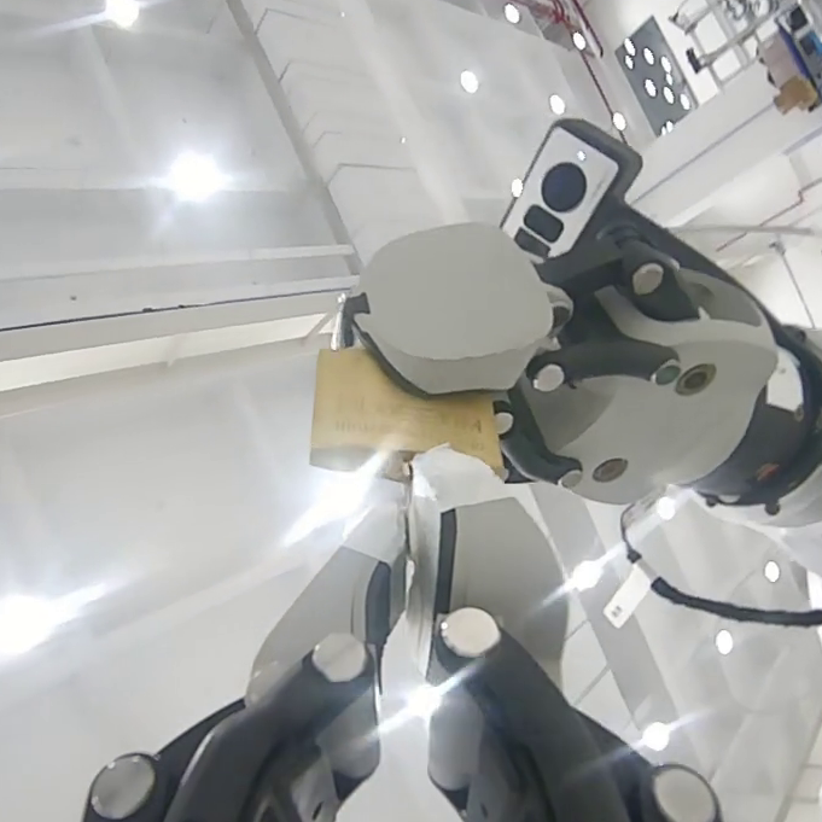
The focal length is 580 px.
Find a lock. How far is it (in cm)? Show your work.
Location: (372, 417)
Edge pixels: (314, 406), (495, 421)
Span in the image = √((495 − 314)² + (421 − 406)²) = 182 px
Real span ≈ 5.4 cm
Distance from the camera = focal length × real span / span in the image = 580 × 5.4 / 182 = 17.2 cm
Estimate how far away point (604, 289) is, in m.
0.191
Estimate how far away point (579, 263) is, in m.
0.191
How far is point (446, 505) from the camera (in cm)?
12.0
